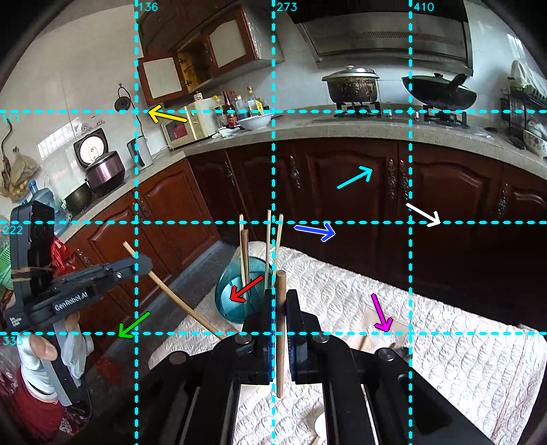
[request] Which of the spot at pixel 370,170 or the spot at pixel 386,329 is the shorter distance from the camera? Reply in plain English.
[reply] Depth-wise, of the spot at pixel 370,170 and the spot at pixel 386,329, the nearer is the spot at pixel 386,329.
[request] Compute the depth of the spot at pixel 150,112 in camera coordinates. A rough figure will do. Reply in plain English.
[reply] From the lens, the spot at pixel 150,112 is about 51 inches away.
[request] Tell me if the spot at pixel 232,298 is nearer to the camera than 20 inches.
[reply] yes
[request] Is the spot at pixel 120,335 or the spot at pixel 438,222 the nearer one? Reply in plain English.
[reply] Of the spot at pixel 120,335 and the spot at pixel 438,222, the shallower in depth is the spot at pixel 438,222.
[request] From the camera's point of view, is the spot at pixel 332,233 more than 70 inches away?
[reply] no
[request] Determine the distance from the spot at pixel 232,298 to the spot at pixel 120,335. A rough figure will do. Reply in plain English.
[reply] The segment joining the spot at pixel 232,298 and the spot at pixel 120,335 has a length of 49 inches.
